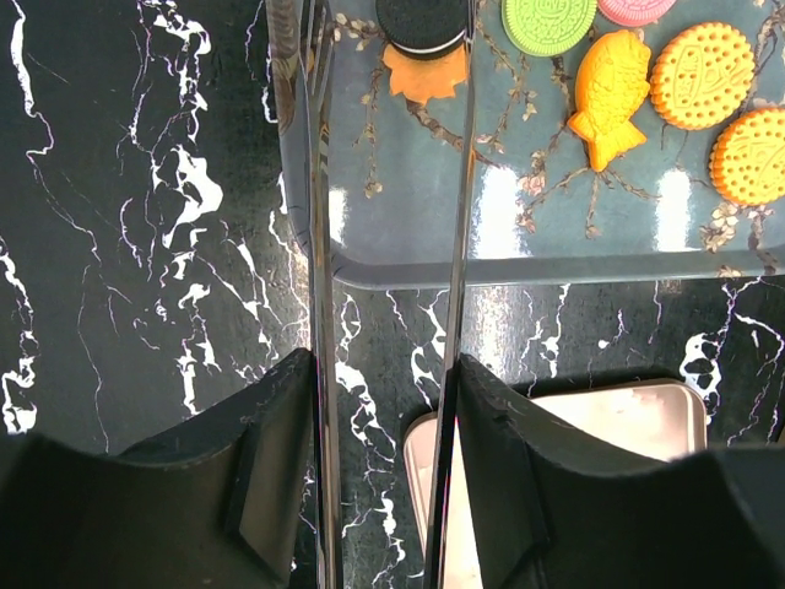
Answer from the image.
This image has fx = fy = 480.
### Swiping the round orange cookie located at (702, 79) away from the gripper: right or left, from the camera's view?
right

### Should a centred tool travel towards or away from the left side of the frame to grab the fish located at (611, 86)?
away from

